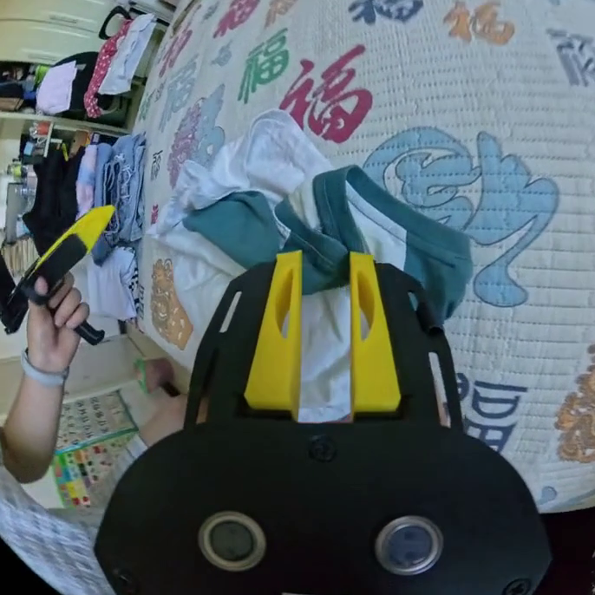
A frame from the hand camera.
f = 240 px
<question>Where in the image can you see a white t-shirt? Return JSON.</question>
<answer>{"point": [256, 167]}</answer>
